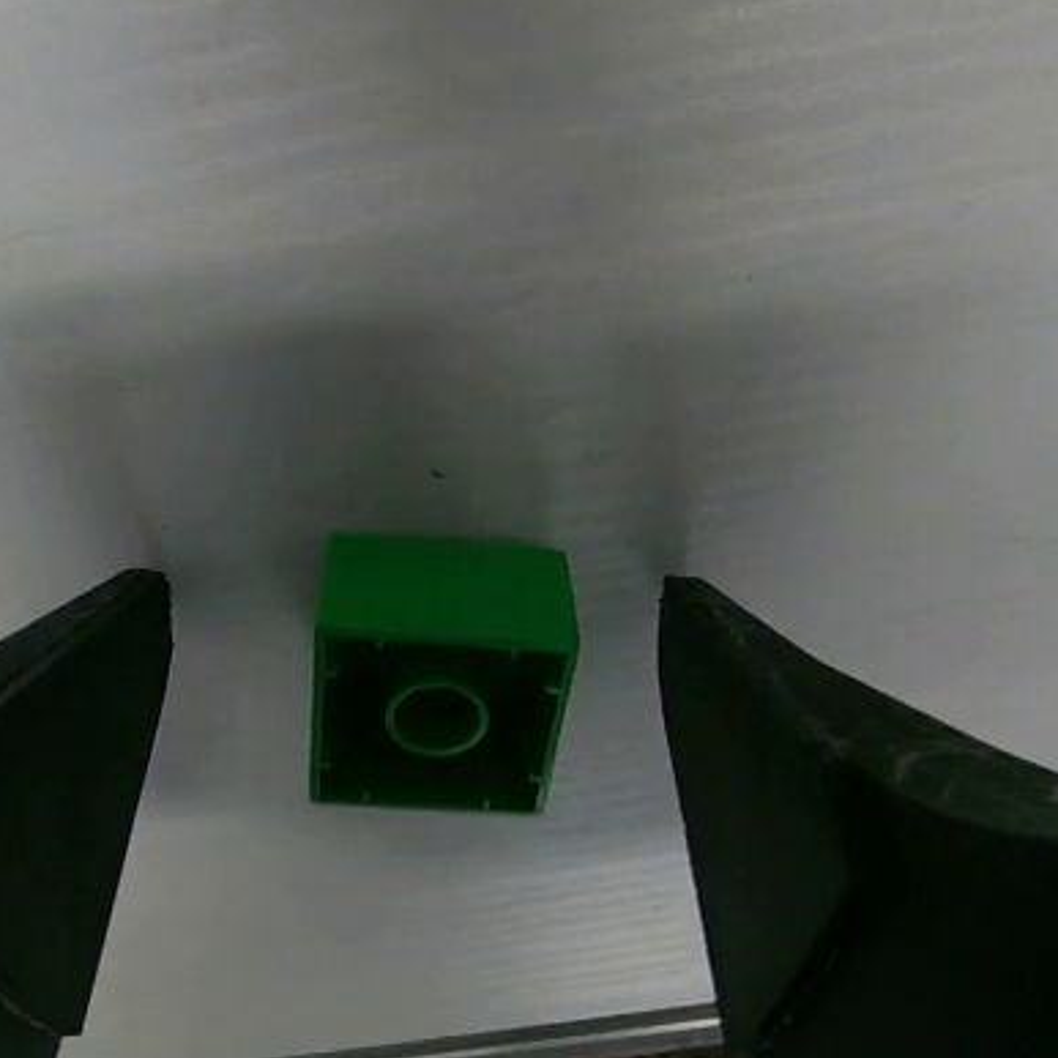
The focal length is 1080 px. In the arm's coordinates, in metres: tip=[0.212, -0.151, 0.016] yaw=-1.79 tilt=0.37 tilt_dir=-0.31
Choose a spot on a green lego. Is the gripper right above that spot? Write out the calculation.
Green lego: at (446, 632)
Spot straight below the gripper: (408, 598)
Error right in the image ≈ 0.004 m
Error up in the image ≈ 0.009 m (measured in the arm's xy plane; from this camera angle, the point appears below the landing spot)
Image right, in the arm's axes = (cos(yaw), sin(yaw)) = (cos(-1.79), sin(-1.79)) = (-0.217, -0.976)
Image up, in the arm's axes = (-sin(yaw), cos(yaw)) = (0.976, -0.217)
Move = error right · image right + error up · image up = 0.004 · (-0.217, -0.976) + 0.009 · (0.976, -0.217) = (0.008, -0.006) m
Goal = tip + move = (0.212, -0.151) + (0.008, -0.006) = (0.220, -0.157) m
Length of the move = √(0.008² + (-0.006)²) = 0.010 m
Lined up (within 0.02 m)? 0.010 < 0.02, so yes
